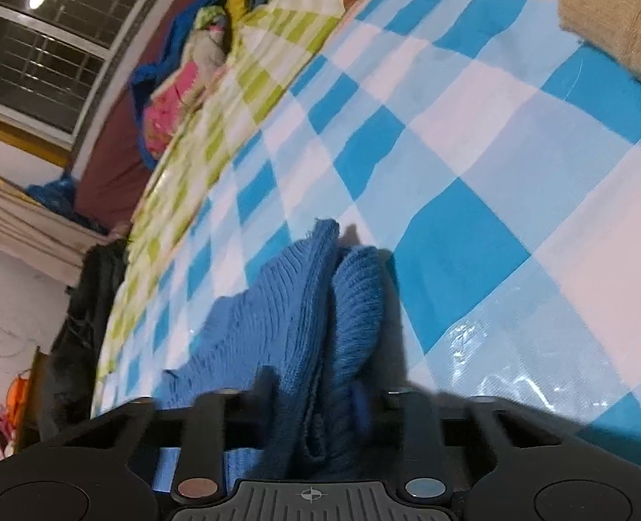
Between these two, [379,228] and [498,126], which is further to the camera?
[379,228]

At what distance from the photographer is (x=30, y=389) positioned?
47.79 inches

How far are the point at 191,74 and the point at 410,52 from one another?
1.447 meters

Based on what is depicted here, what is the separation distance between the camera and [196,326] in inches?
13.98

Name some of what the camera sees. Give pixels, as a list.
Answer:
- blue knit (281,296)

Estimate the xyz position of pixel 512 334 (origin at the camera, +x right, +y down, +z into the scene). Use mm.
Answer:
(62, 23, 113)

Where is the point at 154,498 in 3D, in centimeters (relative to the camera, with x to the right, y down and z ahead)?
(-2.6, 3.8, 4.9)

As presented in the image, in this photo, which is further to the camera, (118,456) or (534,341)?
(534,341)

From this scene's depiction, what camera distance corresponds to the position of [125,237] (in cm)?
110.2

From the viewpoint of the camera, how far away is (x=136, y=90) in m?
1.600

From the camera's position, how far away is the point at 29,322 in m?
1.875

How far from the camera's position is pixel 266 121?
429 millimetres

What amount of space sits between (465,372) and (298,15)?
0.587m

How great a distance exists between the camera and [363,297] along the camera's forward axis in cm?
14.5

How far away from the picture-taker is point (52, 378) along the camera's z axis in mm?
774

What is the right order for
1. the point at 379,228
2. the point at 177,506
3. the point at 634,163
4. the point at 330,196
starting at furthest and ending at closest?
the point at 330,196
the point at 379,228
the point at 634,163
the point at 177,506

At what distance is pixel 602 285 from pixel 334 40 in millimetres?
388

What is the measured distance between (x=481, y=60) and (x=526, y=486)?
0.198 metres
